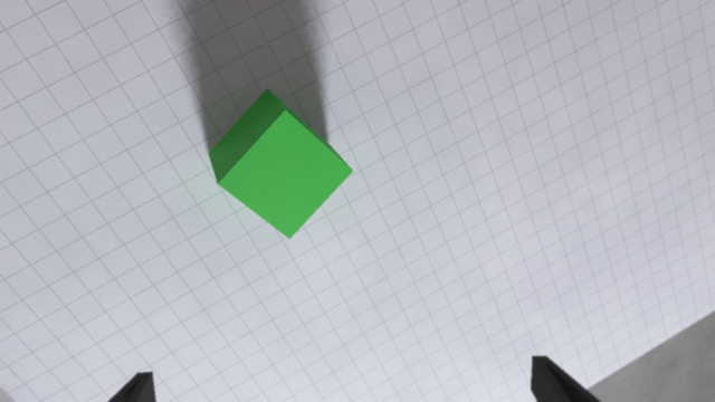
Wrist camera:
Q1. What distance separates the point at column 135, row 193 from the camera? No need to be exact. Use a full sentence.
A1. The estimated depth of the point at column 135, row 193 from the camera is 258 millimetres.

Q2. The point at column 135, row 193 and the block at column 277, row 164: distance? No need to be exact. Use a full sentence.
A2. The vector from the point at column 135, row 193 to the block at column 277, row 164 has a length of 66 millimetres.

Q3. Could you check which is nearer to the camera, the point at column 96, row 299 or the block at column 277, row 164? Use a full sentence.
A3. Weighing the point at column 96, row 299 against the block at column 277, row 164 for camera distance, the nearer is the block at column 277, row 164.

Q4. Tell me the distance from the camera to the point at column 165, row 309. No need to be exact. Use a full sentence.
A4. The depth of the point at column 165, row 309 is 281 millimetres.

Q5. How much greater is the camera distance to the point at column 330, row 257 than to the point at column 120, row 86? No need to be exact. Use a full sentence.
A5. The front-to-back separation from the point at column 120, row 86 back to the point at column 330, row 257 is 56 millimetres.

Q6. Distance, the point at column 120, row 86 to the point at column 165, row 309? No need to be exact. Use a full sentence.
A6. The segment joining the point at column 120, row 86 and the point at column 165, row 309 has a length of 100 millimetres.

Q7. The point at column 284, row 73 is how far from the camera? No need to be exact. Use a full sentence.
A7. In this image, the depth of the point at column 284, row 73 is roughly 258 millimetres.

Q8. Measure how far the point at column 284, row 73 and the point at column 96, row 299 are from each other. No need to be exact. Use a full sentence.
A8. The point at column 284, row 73 and the point at column 96, row 299 are 124 millimetres apart.

